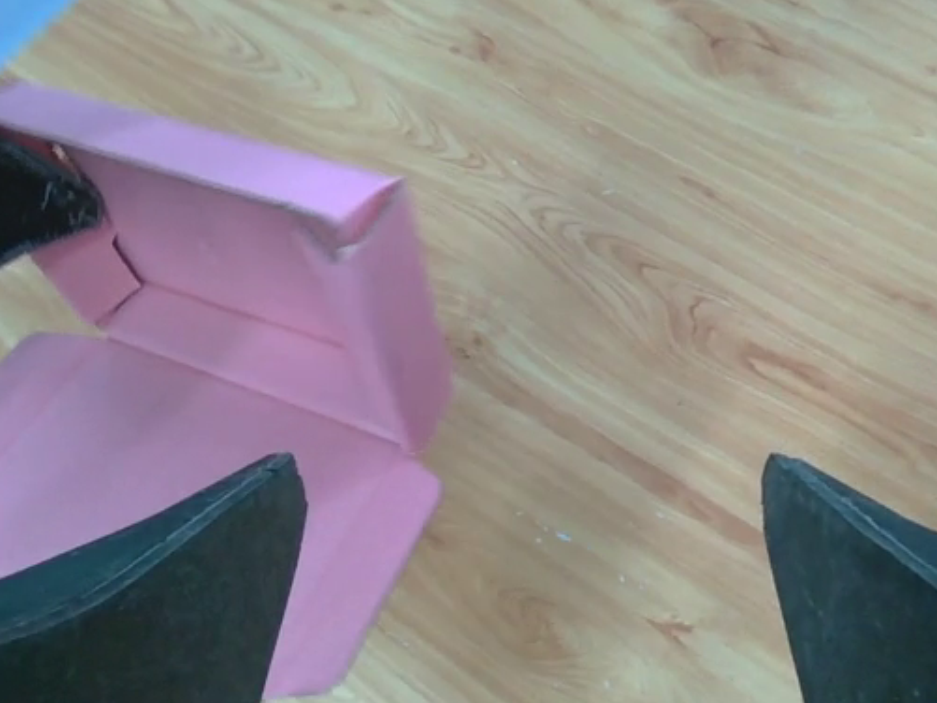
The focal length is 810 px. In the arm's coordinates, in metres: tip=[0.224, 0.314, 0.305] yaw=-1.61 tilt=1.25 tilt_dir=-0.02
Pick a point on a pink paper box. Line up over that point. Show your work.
Pink paper box: pixel (247, 277)
Where the gripper would land: (563, 619)
Error right in the image ≈ -0.087 m
Error up in the image ≈ 0.082 m
Image right, in the arm's axes = (cos(yaw), sin(yaw)) = (cos(-1.61), sin(-1.61)) = (-0.039, -0.999)
Image up, in the arm's axes = (-sin(yaw), cos(yaw)) = (0.999, -0.039)
Move = error right × image right + error up × image up = -0.087 × (-0.039, -0.999) + 0.082 × (0.999, -0.039) = (0.085, 0.084) m
Target = tip + move = (0.224, 0.314) + (0.085, 0.084) = (0.309, 0.398) m
Distance to move = √(0.085² + 0.084²) = 0.120 m
Lined up already (within 0.02 m)? 0.120 ≥ 0.02, so no
